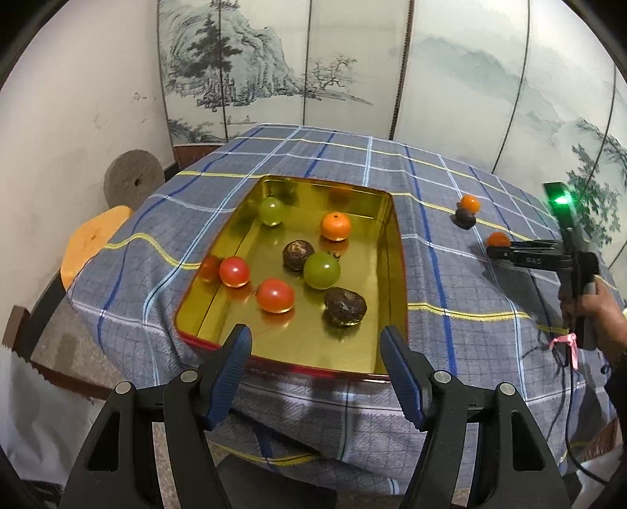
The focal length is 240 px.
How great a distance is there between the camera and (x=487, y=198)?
1.417 feet

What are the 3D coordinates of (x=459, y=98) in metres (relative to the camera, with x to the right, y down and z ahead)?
(0.572, -0.655, 0.643)

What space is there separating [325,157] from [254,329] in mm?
392

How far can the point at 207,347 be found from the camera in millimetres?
152

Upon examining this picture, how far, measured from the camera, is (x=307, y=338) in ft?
0.687

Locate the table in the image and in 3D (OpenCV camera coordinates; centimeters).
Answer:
(450, 274), at (17.2, 1.2, 26.8)

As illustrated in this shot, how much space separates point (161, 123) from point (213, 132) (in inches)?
18.64

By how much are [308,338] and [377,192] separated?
0.203m

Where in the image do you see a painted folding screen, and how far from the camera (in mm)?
(352, 66), 761 mm

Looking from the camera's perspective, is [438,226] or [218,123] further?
[218,123]

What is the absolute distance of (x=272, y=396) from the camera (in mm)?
169

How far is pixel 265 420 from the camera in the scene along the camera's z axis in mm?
155

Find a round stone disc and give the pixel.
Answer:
(133, 182)

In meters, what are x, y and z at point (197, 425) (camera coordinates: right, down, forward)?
(-0.034, 0.047, 0.052)

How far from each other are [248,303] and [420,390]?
0.626 feet

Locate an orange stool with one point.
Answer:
(92,242)

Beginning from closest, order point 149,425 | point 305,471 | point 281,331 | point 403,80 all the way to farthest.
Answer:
1. point 149,425
2. point 305,471
3. point 281,331
4. point 403,80

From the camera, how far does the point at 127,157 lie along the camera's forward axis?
1.031 meters

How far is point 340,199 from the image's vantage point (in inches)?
12.48

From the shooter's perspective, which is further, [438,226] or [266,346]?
[438,226]

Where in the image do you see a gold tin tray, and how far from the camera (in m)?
(386, 305), 0.236 m

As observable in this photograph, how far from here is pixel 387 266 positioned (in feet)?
0.877
